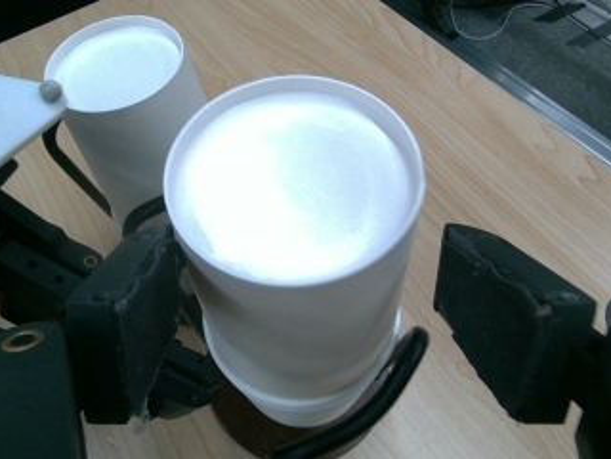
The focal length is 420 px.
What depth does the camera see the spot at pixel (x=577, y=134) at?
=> The spot at pixel (x=577, y=134) appears at a camera distance of 1.18 meters.
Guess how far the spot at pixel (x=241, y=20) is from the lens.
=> The spot at pixel (x=241, y=20) is at a depth of 0.42 meters.
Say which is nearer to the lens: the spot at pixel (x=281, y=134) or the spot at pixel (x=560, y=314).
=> For the spot at pixel (x=281, y=134) versus the spot at pixel (x=560, y=314), closer to the camera is the spot at pixel (x=560, y=314).
